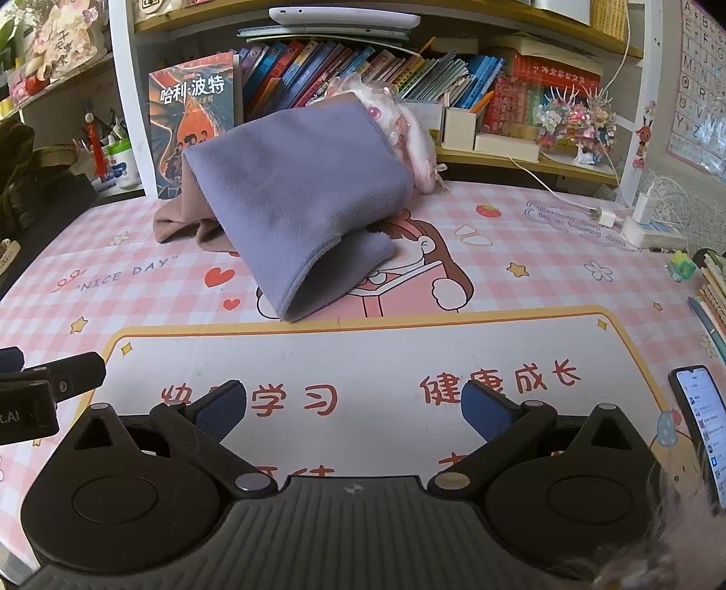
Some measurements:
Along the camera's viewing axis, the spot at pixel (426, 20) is 44.0 centimeters out.
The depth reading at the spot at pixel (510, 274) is 32.5 centimeters.
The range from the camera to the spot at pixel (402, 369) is 24.3 centimeters.
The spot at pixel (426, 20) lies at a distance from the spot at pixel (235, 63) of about 34.5 centimeters.
